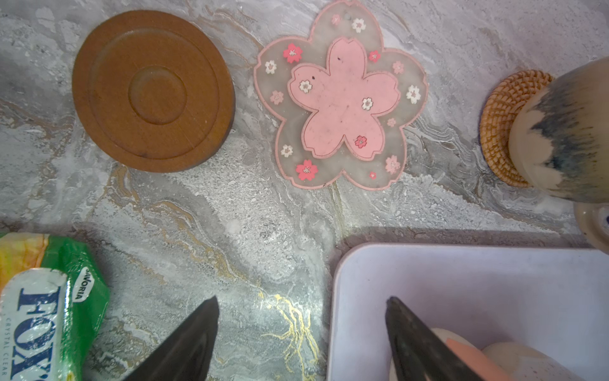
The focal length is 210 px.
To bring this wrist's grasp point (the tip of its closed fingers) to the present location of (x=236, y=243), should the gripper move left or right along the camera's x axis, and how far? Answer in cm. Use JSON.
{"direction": "left", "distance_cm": 5.6}

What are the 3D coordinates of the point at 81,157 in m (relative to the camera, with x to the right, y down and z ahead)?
(-0.167, -0.021, 0.162)

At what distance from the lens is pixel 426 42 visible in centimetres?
19.7

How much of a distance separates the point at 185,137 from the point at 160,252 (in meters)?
0.090

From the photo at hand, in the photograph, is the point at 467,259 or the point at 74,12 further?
the point at 467,259

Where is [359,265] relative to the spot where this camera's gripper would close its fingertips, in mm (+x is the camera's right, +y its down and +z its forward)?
(52, 16, 100)

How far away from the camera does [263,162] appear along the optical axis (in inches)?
7.15

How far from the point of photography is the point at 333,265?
19.6 centimetres

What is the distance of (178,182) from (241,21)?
13.2cm

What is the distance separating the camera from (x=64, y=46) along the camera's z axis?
0.157 meters

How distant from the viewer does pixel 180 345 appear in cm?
6.8

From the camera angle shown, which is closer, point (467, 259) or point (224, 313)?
point (224, 313)

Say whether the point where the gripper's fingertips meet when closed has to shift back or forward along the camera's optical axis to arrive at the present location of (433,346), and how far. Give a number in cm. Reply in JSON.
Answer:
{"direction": "back", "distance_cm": 2.9}

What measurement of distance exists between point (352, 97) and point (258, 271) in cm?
16.4

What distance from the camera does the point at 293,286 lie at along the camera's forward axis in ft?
0.627

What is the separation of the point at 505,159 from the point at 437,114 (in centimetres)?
8.1

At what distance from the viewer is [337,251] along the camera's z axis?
195 millimetres

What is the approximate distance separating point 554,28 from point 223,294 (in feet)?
1.321

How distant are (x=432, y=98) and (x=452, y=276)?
0.163m

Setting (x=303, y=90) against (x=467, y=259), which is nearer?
(x=303, y=90)

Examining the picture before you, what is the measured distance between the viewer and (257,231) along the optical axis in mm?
184

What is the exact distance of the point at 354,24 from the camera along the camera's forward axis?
7.31 inches

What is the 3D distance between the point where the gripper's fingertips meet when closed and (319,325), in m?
0.124

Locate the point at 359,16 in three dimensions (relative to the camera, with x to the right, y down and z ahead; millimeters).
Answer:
(50, -140, 186)

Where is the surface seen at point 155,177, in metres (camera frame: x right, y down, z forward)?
(-0.117, -0.007, 0.170)
